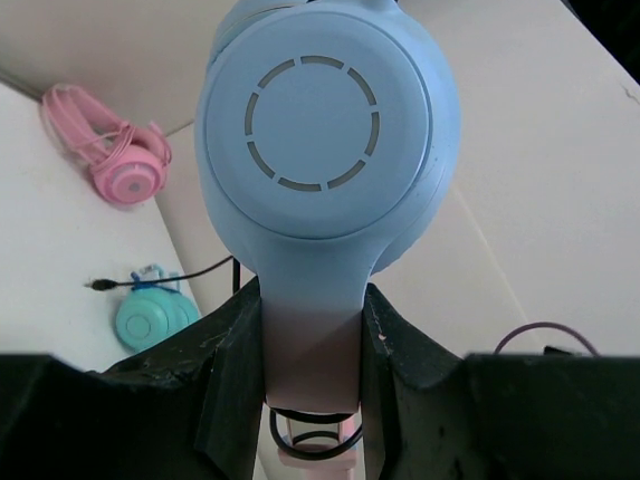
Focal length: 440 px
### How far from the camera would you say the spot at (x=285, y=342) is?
12.1 cm.

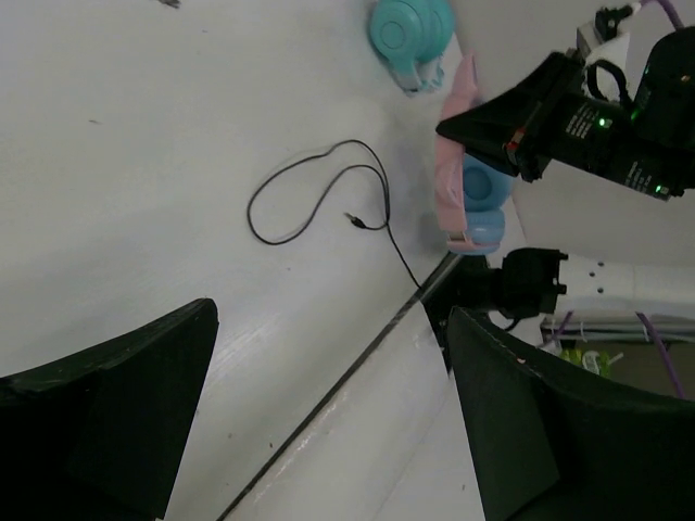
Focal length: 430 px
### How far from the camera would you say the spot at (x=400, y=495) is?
50.1 cm.

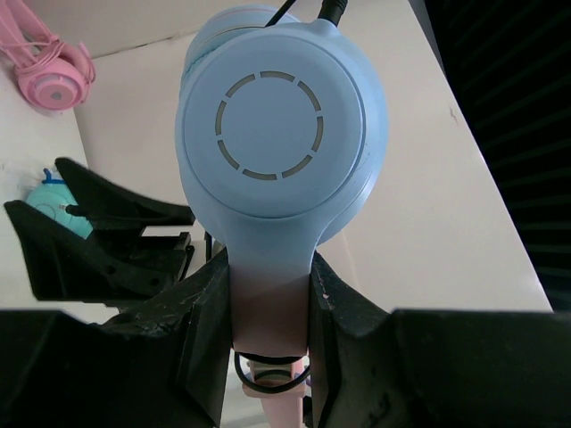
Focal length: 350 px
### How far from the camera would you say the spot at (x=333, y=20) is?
12.5 cm.

